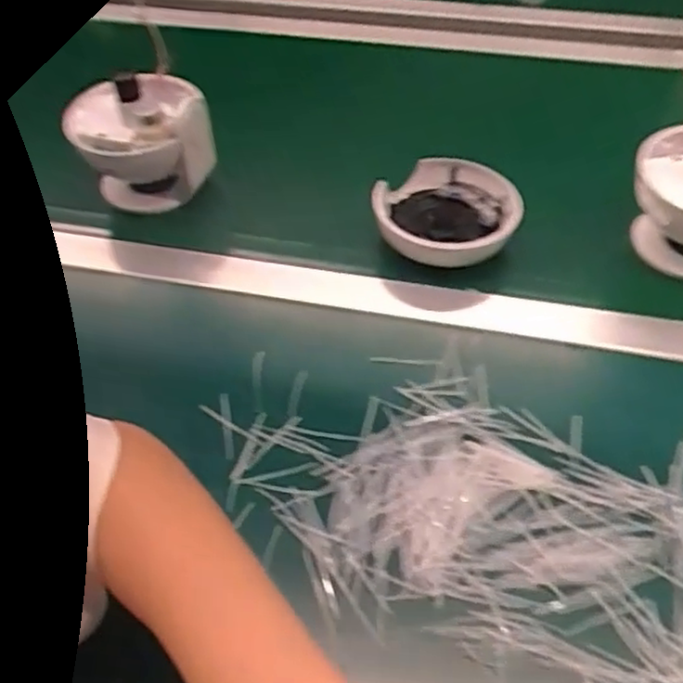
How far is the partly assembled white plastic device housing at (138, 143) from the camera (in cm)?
65.3
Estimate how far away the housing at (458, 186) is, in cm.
61.7
